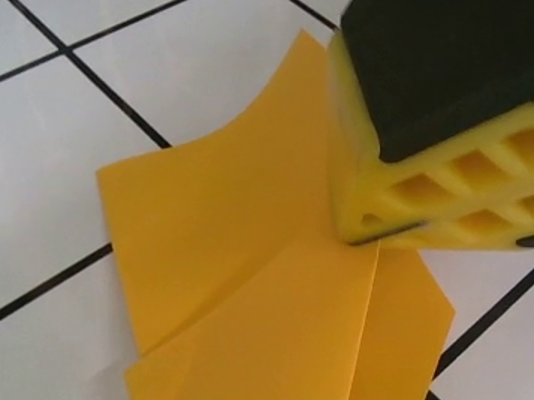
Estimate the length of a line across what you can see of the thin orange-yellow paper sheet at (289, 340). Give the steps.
Actual size ≈ 9.8 cm
Edge pixels: (127, 377), (447, 305)
Apparent size = √((447 − 127)² + (377 − 305)²) = 328 px
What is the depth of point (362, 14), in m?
0.105
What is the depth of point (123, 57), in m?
0.246
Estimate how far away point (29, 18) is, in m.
0.257
